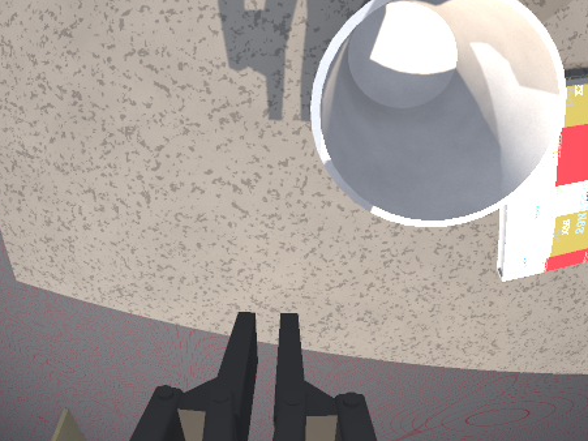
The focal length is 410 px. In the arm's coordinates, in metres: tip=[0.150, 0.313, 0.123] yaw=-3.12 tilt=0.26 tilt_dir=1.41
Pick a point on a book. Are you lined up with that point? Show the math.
Book: at (583, 172)
Where the gripper would land: (291, 173)
Error right in the picture ≈ 0.181 m
Error up in the picture ≈ 0.021 m
Picture right, in the arm's axes = (cos(yaw), sin(yaw)) = (cos(-3.12), sin(-3.12)) = (-1.000, -0.022)
Picture up, in the arm's axes = (-sin(yaw), cos(yaw)) = (0.022, -1.000)
Move = error right · picture right + error up · picture up = 0.181 · (-1.000, -0.022) + 0.021 · (0.022, -1.000) = (-0.181, -0.025) m
Target = tip + move = (0.150, 0.313) + (-0.181, -0.025) = (-0.031, 0.288) m
Length of the move = √((-0.181)² + (-0.025)²) = 0.183 m
Lined up (within 0.02 m)? 0.183 ≥ 0.02, so no
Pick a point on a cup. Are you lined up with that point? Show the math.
Cup: at (438, 102)
Where the gripper would land: (291, 173)
Error right in the picture ≈ 0.077 m
Error up in the picture ≈ 0.053 m
Picture right, in the arm's axes = (cos(yaw), sin(yaw)) = (cos(-3.12), sin(-3.12)) = (-1.000, -0.022)
Picture up, in the arm's axes = (-sin(yaw), cos(yaw)) = (0.022, -1.000)
Move = error right · picture right + error up · picture up = 0.077 · (-1.000, -0.022) + 0.053 · (0.022, -1.000) = (-0.076, -0.055) m
Target = tip + move = (0.150, 0.313) + (-0.076, -0.055) = (0.074, 0.258) m
Length of the move = √((-0.076)² + (-0.055)²) = 0.094 m
Lined up (within 0.02 m)? 0.094 ≥ 0.02, so no
